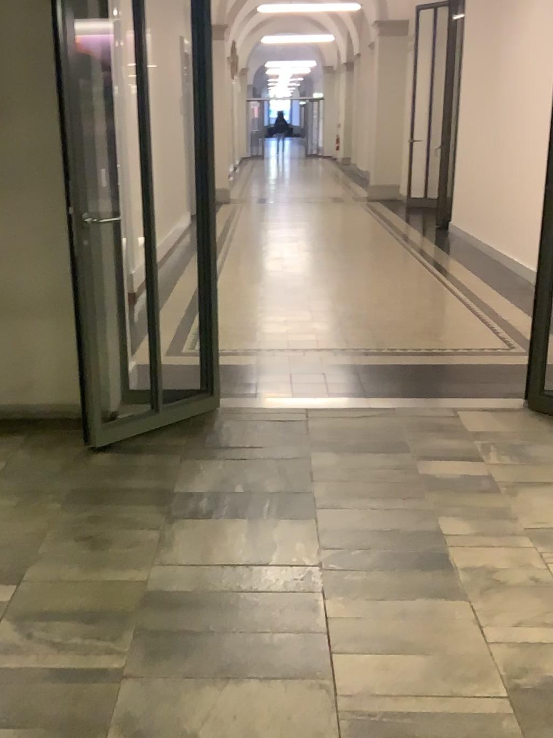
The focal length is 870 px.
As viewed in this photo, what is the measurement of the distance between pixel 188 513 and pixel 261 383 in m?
1.57

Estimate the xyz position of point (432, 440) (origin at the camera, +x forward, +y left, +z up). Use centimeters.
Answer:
(408, -72, -33)

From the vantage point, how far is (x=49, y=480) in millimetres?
3629

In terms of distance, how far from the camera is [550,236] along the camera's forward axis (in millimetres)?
4275

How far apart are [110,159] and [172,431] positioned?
150 cm

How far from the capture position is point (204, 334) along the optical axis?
443 centimetres

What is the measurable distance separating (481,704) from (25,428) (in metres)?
2.75

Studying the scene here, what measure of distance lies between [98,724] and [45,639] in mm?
437

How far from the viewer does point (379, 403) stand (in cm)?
455

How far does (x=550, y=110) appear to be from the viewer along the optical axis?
4.11 m

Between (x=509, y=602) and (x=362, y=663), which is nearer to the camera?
(x=362, y=663)

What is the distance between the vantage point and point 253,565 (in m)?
2.95

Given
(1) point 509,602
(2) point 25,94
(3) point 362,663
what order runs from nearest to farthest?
(3) point 362,663 < (1) point 509,602 < (2) point 25,94

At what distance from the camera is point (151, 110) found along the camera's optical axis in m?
4.40

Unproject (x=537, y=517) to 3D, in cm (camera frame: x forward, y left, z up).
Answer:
(333, -99, -56)

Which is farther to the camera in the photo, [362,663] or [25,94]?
[25,94]

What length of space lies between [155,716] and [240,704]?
0.74ft

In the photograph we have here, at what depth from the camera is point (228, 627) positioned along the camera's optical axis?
260cm

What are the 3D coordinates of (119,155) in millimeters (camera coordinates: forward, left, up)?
(4512, 825, 1119)

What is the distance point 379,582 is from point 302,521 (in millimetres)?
502

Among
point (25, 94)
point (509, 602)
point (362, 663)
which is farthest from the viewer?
point (25, 94)

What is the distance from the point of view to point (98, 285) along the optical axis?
14.0 ft
